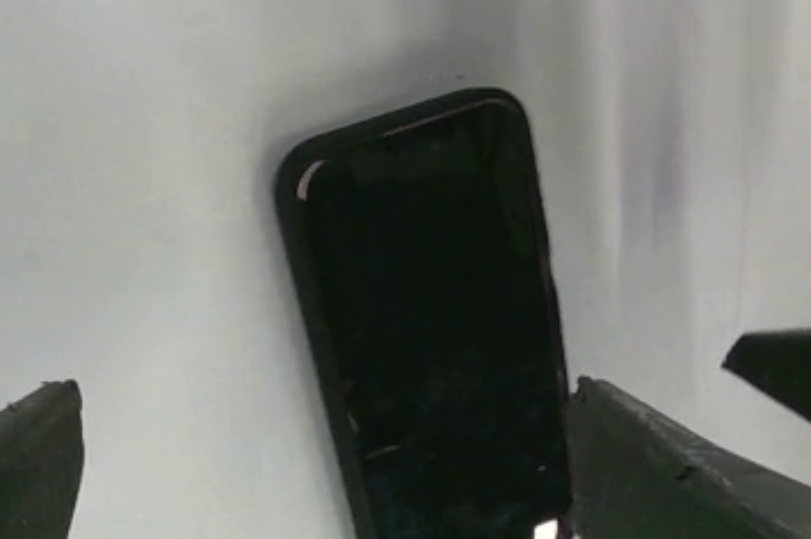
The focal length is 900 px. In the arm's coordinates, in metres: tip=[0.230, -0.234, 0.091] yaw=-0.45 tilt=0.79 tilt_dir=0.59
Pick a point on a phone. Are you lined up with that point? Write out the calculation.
Phone: at (412, 222)
Going straight down, the gripper lands at: (176, 306)
Gap right in the picture ~ 0.062 m
Gap up in the picture ~ 0.018 m
Picture right, in the arm's axes = (cos(yaw), sin(yaw)) = (cos(-0.45), sin(-0.45)) = (0.900, -0.435)
Picture up, in the arm's axes = (-sin(yaw), cos(yaw)) = (0.435, 0.900)
Move = gap right * picture right + gap up * picture up = 0.062 * (0.900, -0.435) + 0.018 * (0.435, 0.900) = (0.064, -0.011) m
Goal = tip + move = (0.230, -0.234) + (0.064, -0.011) = (0.294, -0.245) m
Distance to move = sqrt(0.064**2 + (-0.011)**2) = 0.065 m
Lined up (within 0.02 m)? 0.065 >= 0.02, so no
